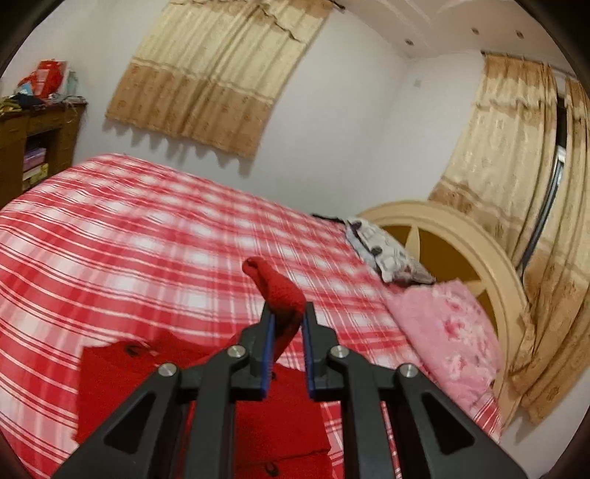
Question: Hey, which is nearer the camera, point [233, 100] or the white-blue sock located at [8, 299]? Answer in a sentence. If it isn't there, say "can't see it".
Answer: can't see it

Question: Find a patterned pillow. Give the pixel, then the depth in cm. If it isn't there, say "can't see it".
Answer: [387, 254], 109.7 cm

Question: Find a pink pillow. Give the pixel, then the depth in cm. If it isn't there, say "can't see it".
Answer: [450, 332], 62.5 cm

